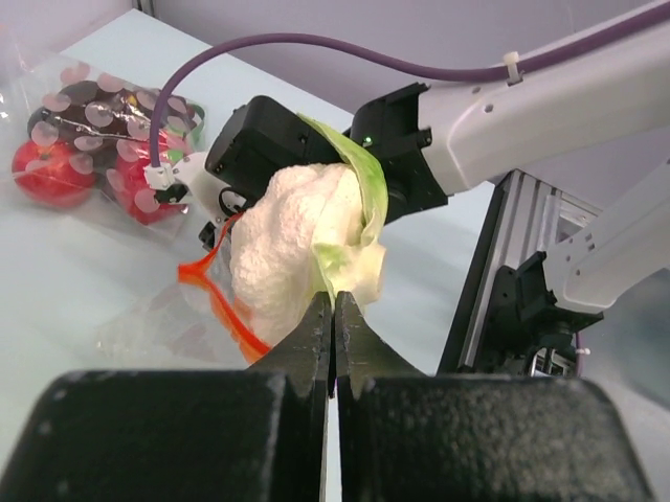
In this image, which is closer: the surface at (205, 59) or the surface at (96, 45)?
The surface at (205, 59)
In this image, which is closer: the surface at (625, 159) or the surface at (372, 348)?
The surface at (372, 348)
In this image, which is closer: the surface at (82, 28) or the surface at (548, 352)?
The surface at (548, 352)
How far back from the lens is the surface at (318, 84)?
~72.3 cm
